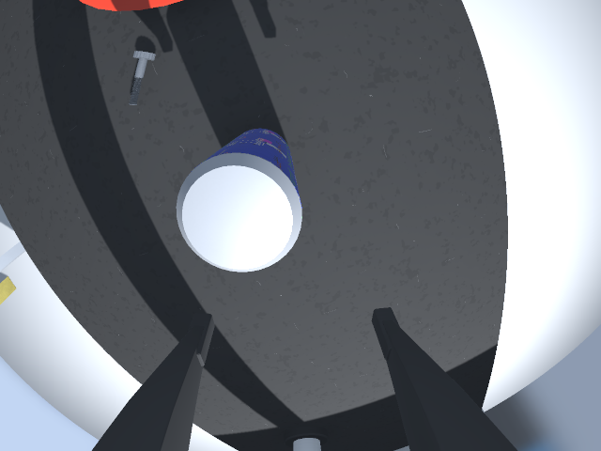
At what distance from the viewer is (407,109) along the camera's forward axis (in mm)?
217

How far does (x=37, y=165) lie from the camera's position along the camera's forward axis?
205 mm

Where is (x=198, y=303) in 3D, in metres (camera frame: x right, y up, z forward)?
(-0.115, -0.087, 0.288)

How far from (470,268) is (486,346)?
0.21 m

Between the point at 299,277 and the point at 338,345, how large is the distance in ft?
0.40

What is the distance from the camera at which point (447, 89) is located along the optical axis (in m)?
0.21

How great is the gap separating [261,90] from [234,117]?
0.105ft

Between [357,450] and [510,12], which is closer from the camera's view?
[357,450]

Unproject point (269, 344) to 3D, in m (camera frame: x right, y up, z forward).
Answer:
(-0.038, -0.148, 0.321)

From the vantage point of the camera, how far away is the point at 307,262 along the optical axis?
0.899 feet

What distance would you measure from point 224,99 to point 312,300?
21.9 centimetres

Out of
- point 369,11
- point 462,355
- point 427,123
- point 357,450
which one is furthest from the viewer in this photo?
point 357,450

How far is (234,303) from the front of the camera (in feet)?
0.95

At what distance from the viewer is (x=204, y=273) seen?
0.27 meters

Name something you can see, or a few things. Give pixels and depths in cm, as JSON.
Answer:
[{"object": "can", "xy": [242, 204], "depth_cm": 10.4}, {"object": "bolt", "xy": [140, 73], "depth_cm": 17.7}]

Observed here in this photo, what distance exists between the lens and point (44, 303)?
54.68 inches

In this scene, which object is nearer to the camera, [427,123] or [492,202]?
[427,123]

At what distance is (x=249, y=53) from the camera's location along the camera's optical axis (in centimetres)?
19.1
